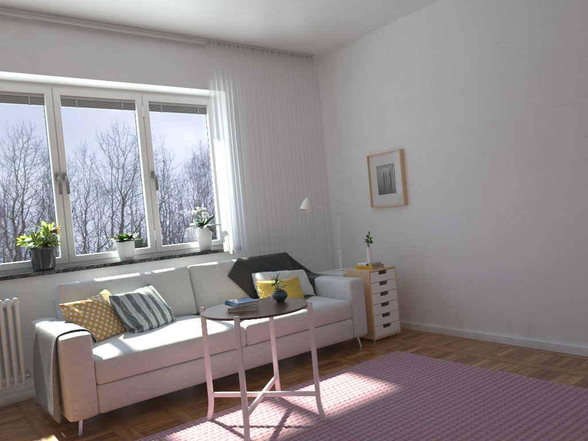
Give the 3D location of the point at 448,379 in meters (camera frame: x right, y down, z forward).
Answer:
(1.03, 0.99, 3.38)

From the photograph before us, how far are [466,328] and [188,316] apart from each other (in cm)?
237

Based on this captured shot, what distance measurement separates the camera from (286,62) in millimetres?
5283

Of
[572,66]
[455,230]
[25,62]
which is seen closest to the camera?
[572,66]

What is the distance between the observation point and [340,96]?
5395mm

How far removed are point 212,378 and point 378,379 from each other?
114cm

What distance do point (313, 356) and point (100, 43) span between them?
315cm

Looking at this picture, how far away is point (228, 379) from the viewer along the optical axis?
384 cm

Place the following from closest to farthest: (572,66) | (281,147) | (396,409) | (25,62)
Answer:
(396,409) → (572,66) → (25,62) → (281,147)

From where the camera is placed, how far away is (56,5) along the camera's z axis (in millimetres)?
3802

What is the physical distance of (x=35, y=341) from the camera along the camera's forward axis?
340cm

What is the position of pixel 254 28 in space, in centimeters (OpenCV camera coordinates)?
(-36, -182, 461)

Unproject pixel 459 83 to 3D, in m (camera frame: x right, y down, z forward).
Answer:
(1.38, -1.22, 4.25)

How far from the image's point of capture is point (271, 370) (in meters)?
3.98

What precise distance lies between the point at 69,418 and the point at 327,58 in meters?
4.24

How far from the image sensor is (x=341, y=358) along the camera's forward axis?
163 inches

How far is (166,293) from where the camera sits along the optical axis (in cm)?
407

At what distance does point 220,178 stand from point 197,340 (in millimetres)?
1843

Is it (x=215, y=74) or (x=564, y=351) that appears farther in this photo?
(x=215, y=74)

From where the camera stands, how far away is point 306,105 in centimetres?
543

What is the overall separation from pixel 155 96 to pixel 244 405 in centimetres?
317

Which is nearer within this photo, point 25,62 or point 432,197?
point 25,62
